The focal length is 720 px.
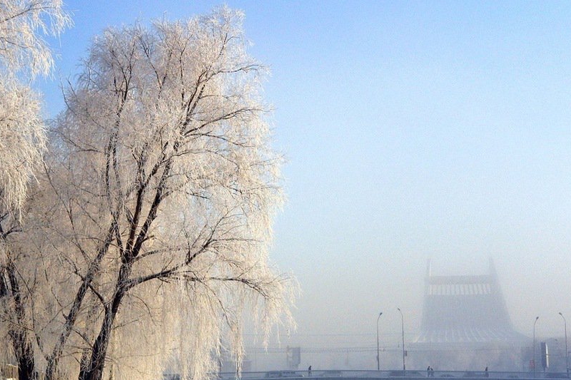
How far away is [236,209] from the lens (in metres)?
18.6

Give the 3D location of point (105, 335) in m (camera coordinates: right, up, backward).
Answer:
(-4.60, -3.72, -18.36)

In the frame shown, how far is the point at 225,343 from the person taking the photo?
19.2 m

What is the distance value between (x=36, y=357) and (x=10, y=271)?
2546mm

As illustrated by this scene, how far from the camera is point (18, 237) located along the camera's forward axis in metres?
20.7

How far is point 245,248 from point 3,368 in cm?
983

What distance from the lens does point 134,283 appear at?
719 inches

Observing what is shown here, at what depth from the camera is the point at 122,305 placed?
61.9ft

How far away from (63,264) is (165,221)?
9.49 feet

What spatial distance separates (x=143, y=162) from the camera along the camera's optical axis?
59.3 ft

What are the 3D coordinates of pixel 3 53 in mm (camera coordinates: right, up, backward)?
(-5338, 2589, -13755)

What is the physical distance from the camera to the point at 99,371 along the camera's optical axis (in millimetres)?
18599

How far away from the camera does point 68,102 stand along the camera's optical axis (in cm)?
1989

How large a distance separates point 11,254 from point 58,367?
3551 mm

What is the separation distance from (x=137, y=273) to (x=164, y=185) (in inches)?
98.1

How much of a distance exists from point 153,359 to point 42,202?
537 centimetres

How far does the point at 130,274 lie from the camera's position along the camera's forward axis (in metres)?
18.2

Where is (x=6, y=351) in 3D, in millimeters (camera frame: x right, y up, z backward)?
(-8322, -4837, -21458)
